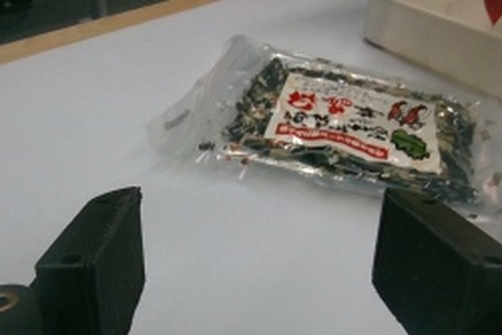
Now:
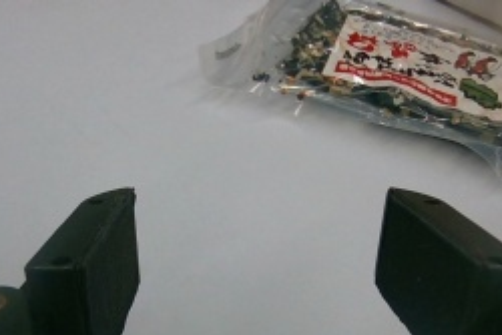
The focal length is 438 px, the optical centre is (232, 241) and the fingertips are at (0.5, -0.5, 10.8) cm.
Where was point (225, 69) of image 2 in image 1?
[175, 138]
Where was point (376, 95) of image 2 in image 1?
[313, 155]
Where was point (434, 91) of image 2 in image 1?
[367, 145]
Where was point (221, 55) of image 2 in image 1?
[171, 124]
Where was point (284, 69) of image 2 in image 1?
[228, 135]
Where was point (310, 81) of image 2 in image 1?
[252, 145]
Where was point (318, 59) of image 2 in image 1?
[260, 121]
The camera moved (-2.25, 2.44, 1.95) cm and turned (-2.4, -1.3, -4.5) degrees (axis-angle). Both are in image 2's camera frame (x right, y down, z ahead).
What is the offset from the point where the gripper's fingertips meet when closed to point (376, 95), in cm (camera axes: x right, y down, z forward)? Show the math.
Same point in image 1: (313, 155)
Lens distortion: small
Without the rotation = (313, 155) rotated by (2.4, 1.3, 4.5) degrees = (331, 142)
Disparity in y = 142 - 95 = 47 px
Pixels from centre = 142 - 241 = -99 px
Depth = (focal length * move down - pixels from centre * move ahead) / disparity = (438 * 2.44 - (-99) * 1.95) / 47 = (1068.72 - (-193.05)) / 47 = 1261.77 / 47 = 26.8 cm
Right of the camera = (x - centre x) * depth / focal length = (376 - 232) * 26.8 / 438 = 8.8 cm
Down from the camera = (y - centre y) * depth / focal length = (95 - 241) * 26.8 / 438 = -8.9 cm
From the fingertips = (right, down, depth) - fingertips = (8.8, -8.9, 26.8) - (0.5, -0.5, 10.8) = (8.3, -8.4, 16.0) cm
Between the fingers? no
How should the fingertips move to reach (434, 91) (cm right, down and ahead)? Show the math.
Same point in image 1: (367, 145)
Lens distortion: small
Without the rotation = (367, 145) rotated by (2.4, 1.3, 4.5) degrees = (387, 136)
Disparity in x = 387 - 434 = -47 px
Pixels from centre = 387 - 232 = 155 px
Depth = (focal length * move right - pixels from centre * move ahead) / disparity = (438 * (-2.25) - 155 * 1.95) / (-47) = (-985.5 - 302.25) / (-47) = -1287.75 / (-47) = 27.4 cm
Right of the camera ~ 12.8 cm
Down from the camera ~ -9.5 cm
From the fingertips = (right, down, depth) - fingertips = (12.8, -9.5, 27.4) - (0.5, -0.5, 10.8) = (12.3, -9.0, 16.6) cm
Between the fingers? no
